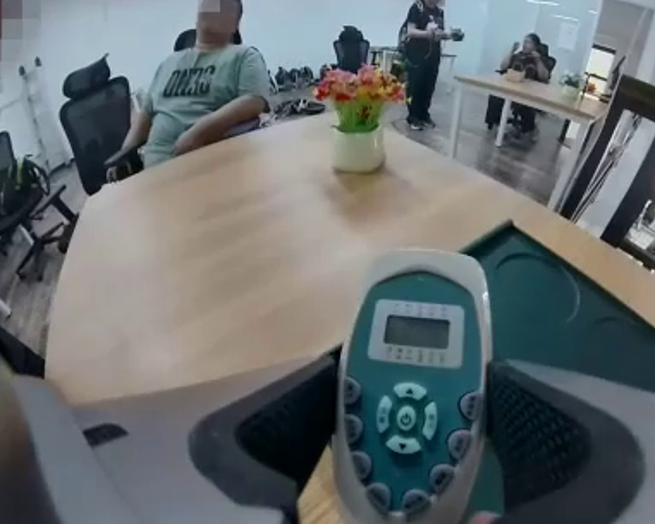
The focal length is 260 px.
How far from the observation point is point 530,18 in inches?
90.32

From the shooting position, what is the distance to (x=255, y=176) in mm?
533

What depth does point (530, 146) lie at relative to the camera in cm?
213.9

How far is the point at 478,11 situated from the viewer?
289.6 centimetres

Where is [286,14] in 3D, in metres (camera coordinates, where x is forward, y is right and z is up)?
(3.906, -1.167, 4.633)

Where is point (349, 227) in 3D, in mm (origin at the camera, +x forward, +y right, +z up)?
(381, 32, 50)

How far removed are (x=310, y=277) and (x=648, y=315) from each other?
0.466 metres

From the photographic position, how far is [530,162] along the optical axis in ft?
6.239

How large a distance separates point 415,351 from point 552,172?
2.790 m

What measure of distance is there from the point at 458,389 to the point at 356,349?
0.127 ft

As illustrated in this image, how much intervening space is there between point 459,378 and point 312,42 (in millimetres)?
6299

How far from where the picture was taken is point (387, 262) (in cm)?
10.3

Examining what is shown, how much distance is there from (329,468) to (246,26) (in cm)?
593.3

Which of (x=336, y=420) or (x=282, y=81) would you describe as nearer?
(x=336, y=420)

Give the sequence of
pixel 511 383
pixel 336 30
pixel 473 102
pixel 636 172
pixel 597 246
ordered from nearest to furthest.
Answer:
pixel 511 383 → pixel 597 246 → pixel 636 172 → pixel 473 102 → pixel 336 30

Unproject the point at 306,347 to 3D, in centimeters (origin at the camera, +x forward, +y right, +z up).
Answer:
(26.7, -2.3, -8.7)

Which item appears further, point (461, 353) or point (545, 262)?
point (545, 262)

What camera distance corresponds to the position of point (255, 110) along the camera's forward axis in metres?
1.000

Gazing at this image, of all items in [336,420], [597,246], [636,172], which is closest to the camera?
[336,420]

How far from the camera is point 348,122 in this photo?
439 millimetres

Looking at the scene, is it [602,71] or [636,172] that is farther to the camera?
[602,71]

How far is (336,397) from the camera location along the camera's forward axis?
0.305 ft

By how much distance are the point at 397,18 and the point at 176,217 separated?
674.8 cm
